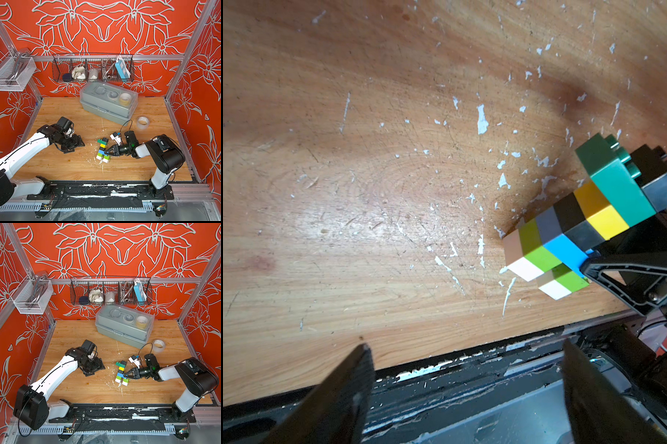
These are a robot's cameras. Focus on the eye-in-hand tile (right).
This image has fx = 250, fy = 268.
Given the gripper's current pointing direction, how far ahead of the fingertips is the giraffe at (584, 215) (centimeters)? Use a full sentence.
In the gripper's forward direction, the gap from the tips to the giraffe at (584, 215) measures 11.3 centimeters.
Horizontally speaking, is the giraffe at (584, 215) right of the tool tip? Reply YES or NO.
YES
